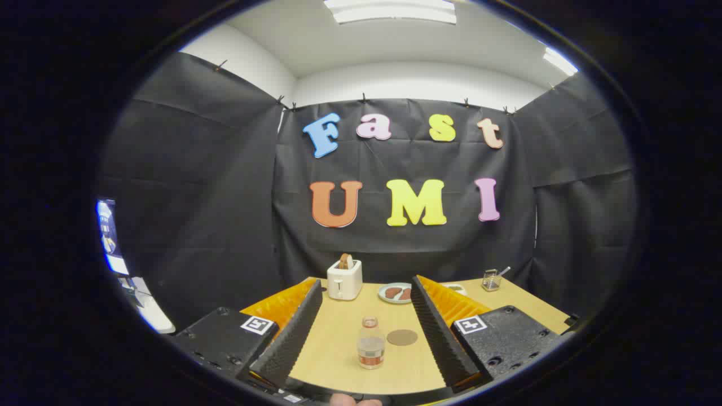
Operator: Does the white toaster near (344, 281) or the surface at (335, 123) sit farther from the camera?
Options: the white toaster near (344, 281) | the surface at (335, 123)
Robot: the surface at (335, 123)
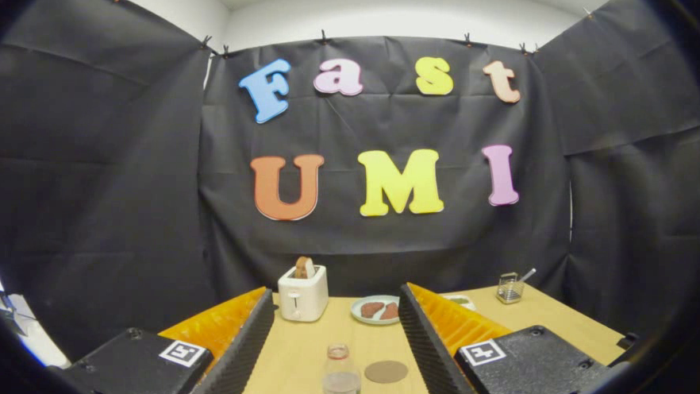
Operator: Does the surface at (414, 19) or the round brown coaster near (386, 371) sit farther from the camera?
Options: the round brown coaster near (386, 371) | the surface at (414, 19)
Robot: the surface at (414, 19)
